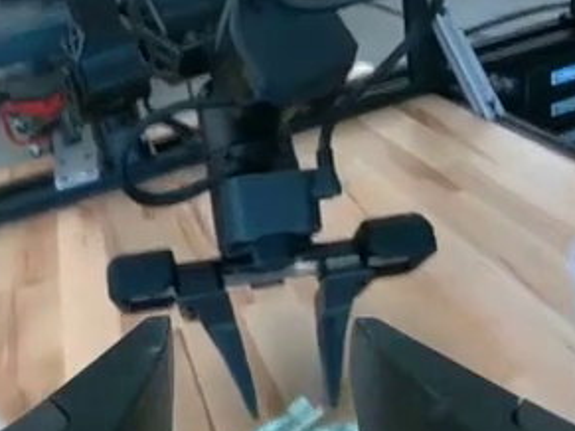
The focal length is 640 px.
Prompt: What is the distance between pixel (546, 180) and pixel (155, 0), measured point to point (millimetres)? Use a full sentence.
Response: A string stretched from pixel (546, 180) to pixel (155, 0) would measure 353 millimetres.

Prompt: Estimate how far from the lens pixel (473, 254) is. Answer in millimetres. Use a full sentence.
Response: The distance between the lens and pixel (473, 254) is 485 millimetres.

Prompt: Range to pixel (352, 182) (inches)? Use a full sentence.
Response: Pixel (352, 182) sits 24.1 inches from the camera.

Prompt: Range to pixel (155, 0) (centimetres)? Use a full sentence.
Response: From the viewpoint of this photo, pixel (155, 0) is 39.4 centimetres away.

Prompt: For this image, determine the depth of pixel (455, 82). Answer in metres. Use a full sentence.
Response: Measured from the camera, pixel (455, 82) is 0.746 metres away.

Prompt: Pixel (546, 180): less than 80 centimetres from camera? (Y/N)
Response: Y

